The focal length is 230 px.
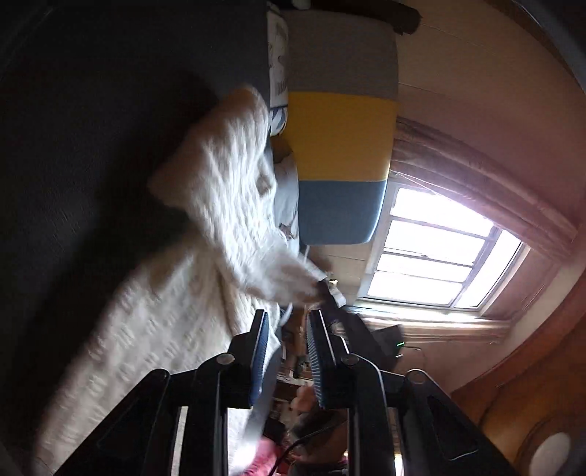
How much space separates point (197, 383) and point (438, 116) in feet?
4.52

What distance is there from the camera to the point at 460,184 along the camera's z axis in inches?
35.84

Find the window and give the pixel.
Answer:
(435, 252)

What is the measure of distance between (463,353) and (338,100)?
268.8 centimetres

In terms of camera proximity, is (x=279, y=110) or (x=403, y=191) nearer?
(x=279, y=110)

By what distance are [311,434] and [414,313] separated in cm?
197.7

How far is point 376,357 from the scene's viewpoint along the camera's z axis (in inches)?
9.48

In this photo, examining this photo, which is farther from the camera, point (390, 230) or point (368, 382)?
point (390, 230)

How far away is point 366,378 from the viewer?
65mm

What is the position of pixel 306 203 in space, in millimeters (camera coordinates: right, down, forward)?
(82, -234, 1022)

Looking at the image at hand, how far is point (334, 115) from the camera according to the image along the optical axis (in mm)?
753

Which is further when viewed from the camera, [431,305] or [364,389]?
[431,305]

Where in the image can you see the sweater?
(219, 227)

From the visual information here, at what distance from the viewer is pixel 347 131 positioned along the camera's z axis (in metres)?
0.80

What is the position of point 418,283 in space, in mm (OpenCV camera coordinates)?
(1123, 251, 1713)

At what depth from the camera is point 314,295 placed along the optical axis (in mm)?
294

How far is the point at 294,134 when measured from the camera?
2.664 feet

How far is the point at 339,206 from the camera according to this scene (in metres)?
1.04

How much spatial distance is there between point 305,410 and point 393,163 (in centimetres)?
112.3

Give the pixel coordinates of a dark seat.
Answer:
[91,109]
